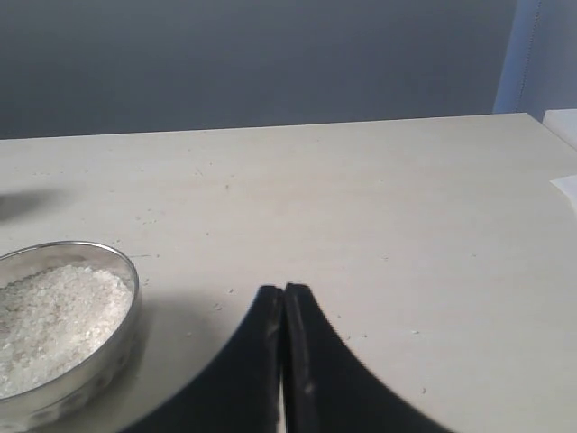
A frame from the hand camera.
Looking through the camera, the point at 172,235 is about 455 millimetres away.
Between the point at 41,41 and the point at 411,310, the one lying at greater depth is the point at 41,41.
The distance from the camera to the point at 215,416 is 62 millimetres.
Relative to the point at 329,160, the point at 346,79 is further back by 305 millimetres.
